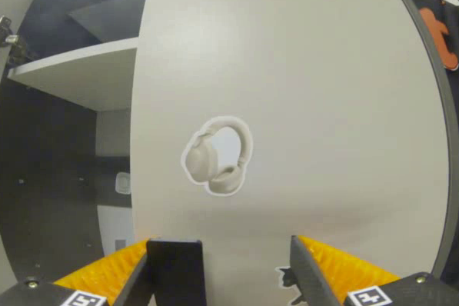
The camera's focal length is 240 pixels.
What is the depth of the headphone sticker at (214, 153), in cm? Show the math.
Physical size ≈ 4.2 cm
Opposite edges: (186, 145), (248, 163)
Size in the image = sqrt((248 - 186)^2 + (163 - 145)^2) = 65 px
Depth = focal length * physical size / size in the image = 240 * 4.2 / 65 = 15.5 cm
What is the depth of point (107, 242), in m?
0.430
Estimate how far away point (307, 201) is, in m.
0.149
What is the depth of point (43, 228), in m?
0.280
